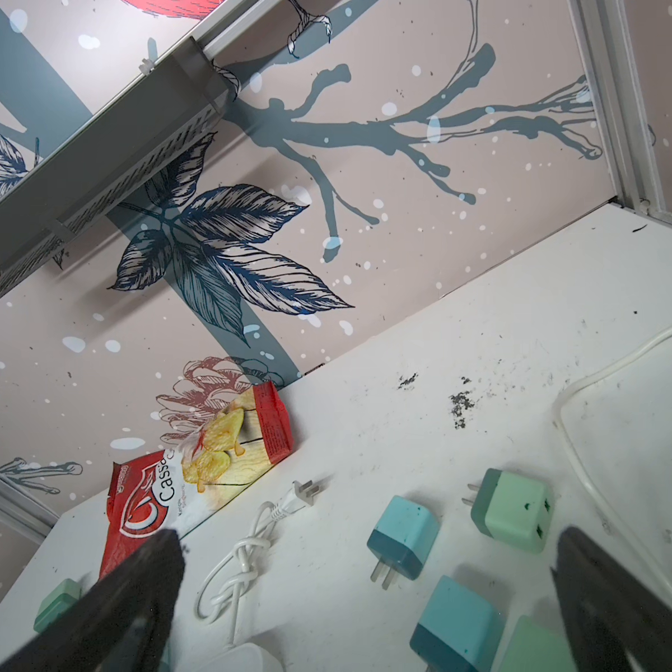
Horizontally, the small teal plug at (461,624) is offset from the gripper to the right.
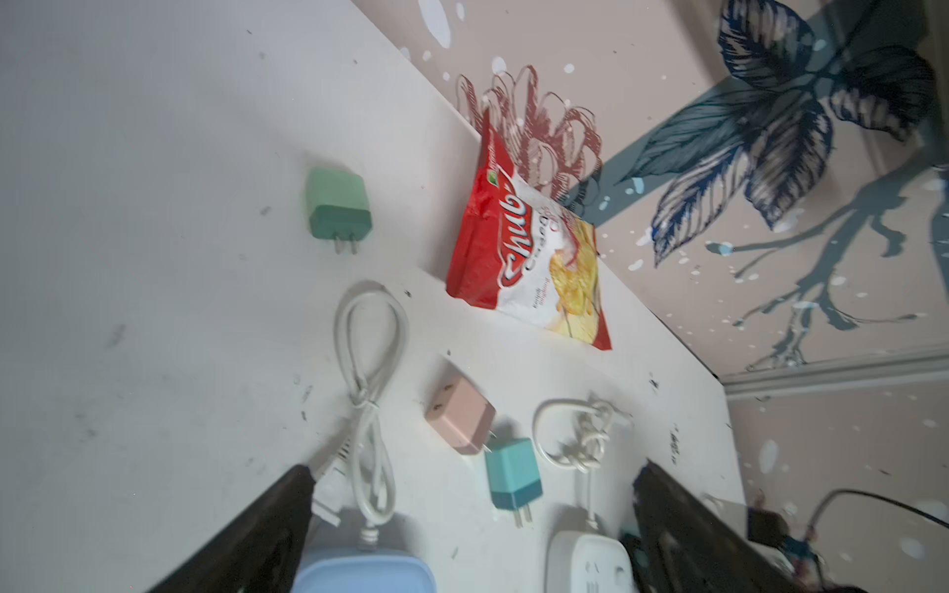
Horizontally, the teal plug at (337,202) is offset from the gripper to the left.
